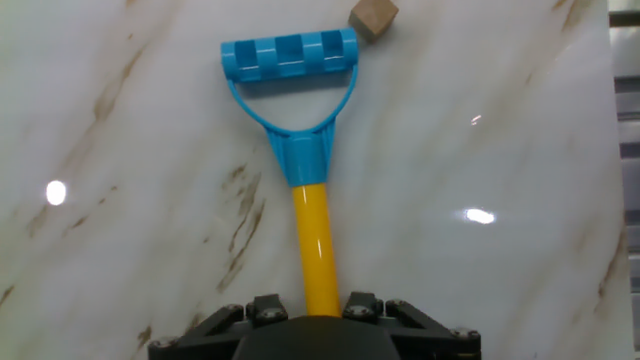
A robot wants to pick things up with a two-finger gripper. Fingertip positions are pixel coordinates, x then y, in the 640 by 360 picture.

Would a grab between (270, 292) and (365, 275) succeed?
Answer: No

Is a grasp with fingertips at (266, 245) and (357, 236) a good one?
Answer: No

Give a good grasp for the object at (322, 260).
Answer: [[260, 180], [350, 167]]

